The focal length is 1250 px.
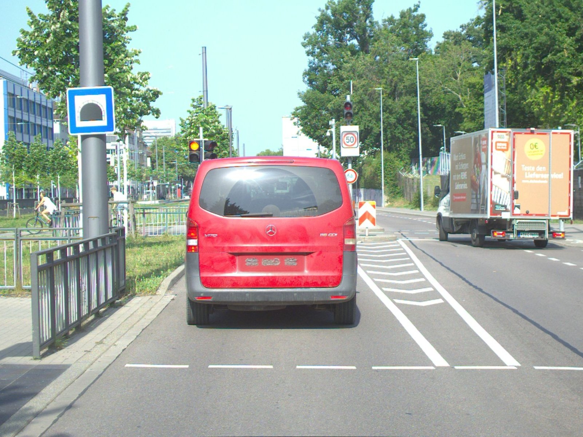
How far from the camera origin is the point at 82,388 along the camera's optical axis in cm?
958

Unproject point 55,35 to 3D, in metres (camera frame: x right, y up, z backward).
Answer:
(-4.92, 3.79, -26.02)

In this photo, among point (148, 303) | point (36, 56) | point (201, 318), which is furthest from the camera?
point (36, 56)

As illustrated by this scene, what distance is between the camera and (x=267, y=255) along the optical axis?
12690 mm

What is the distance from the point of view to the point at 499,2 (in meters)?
68.5

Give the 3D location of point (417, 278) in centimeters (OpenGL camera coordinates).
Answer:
(210, -100, -2077)

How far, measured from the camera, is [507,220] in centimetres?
3247

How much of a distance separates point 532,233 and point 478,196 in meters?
2.18

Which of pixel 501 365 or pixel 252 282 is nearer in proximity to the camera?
pixel 501 365

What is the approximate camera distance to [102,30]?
84.7ft

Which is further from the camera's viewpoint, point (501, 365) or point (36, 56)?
point (36, 56)

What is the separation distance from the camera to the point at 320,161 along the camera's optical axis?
42.2ft

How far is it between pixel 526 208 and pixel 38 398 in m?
23.2

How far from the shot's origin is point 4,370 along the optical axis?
10.4 metres

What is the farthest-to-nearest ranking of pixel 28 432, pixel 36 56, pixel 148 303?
pixel 36 56 > pixel 148 303 > pixel 28 432

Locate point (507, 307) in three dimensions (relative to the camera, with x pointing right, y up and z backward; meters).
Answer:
(2.76, -1.12, -15.92)

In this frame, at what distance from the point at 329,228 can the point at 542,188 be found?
19334mm

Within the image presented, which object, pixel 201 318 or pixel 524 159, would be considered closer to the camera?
pixel 201 318

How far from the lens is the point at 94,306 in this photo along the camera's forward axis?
13.7 m

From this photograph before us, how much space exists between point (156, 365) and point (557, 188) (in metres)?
21.7

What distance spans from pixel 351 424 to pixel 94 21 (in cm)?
1925

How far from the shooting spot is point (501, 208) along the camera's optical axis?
3103cm

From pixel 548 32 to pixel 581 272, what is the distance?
43465 millimetres
